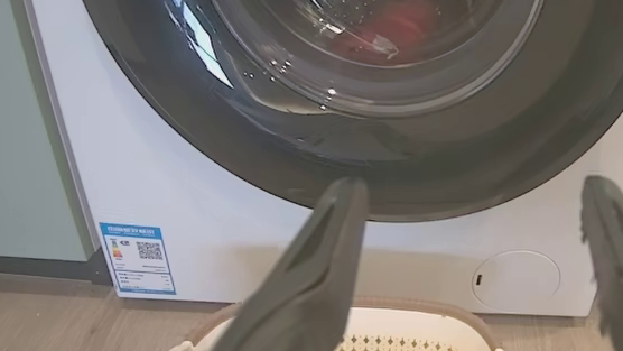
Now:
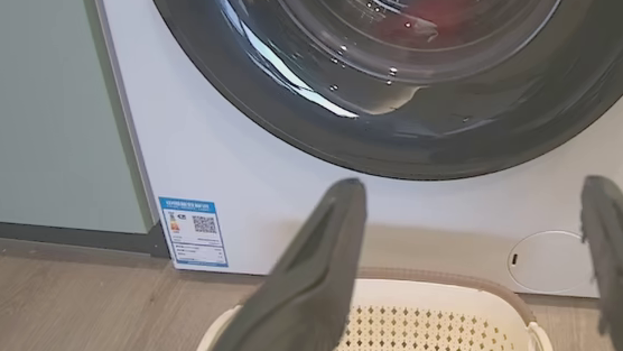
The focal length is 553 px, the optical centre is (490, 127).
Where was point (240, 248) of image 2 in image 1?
[188, 275]
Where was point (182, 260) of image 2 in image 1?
[125, 288]
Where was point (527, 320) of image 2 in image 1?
[492, 346]
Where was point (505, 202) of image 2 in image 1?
[469, 221]
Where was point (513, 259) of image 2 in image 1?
[478, 280]
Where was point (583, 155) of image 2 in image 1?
hidden
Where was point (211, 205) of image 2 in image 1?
[156, 231]
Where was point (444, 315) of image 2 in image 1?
[406, 342]
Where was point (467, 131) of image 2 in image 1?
[429, 151]
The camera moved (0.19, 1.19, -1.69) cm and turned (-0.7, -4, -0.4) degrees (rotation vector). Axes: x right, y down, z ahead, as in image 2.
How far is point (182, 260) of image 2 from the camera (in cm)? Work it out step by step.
Same point in image 1: (125, 288)
Lens distortion: too large to triangulate
Estimated depth ~ 72.2 cm
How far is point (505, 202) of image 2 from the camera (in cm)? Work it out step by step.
Same point in image 1: (469, 221)
Lens distortion: small
Corrected for the turn = (469, 221) rotated by (0.7, 4, 0.4) degrees = (507, 214)
Shift in y = 214 - 202 = 12 px
Pixels from centre = 214 - 127 = 87 px
Depth = (focal length * move down - pixels from centre * move ahead) / shift = (553 * 1.19 - 87 * (-1.69)) / 12 = (658.07 - (-147.03)) / 12 = 805.1 / 12 = 67.1 cm
